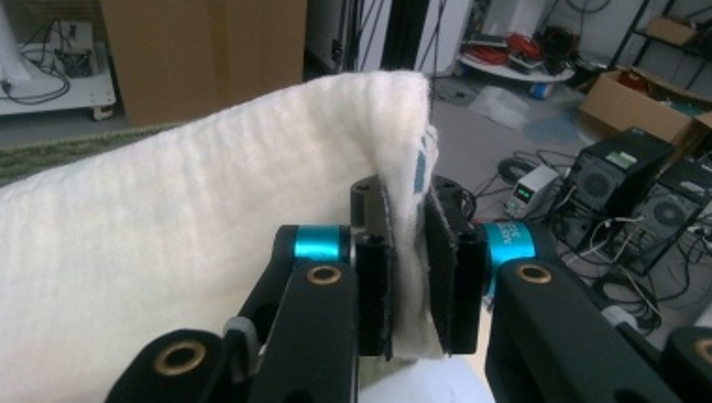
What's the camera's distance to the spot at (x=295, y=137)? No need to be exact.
17 centimetres
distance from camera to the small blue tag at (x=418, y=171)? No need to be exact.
11 centimetres
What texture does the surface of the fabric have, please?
Soft and crinkled, with faint ridges
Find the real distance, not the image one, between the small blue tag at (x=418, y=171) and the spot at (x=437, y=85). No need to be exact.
257 centimetres
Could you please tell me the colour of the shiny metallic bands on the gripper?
Bright blue
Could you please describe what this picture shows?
A black robotic gripper is holding the edge of a piece of cream-coloured fabric in a cluttered room with cardboard boxes, cables and electronic equipment in the background.
